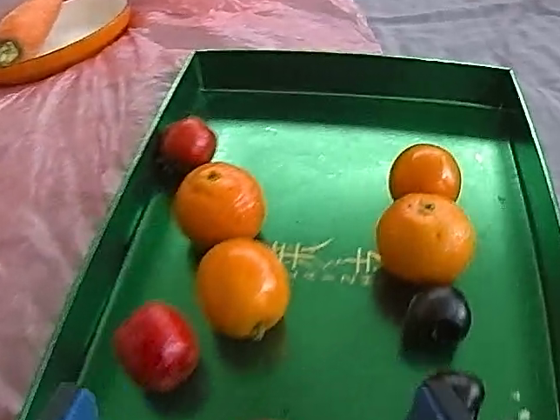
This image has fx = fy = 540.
Query: Work out which of the orange @ column 243, row 279 and the green tray @ column 320, row 126 is closer to the camera.
(a) the green tray (b) the orange
Result: (b)
Query: Estimate how far from the lens the carrot @ column 20, row 36 is.
(a) 0.44 m (b) 0.67 m (c) 0.29 m (d) 0.19 m
Result: (a)
Query: Find the true width of the orange @ column 243, row 279. No need to be exact.
Result: 0.04 m
Query: Depth to the orange-rimmed plate @ column 78, row 20, please.
(a) 1.08 m (b) 0.51 m (c) 0.74 m (d) 0.35 m
Result: (b)
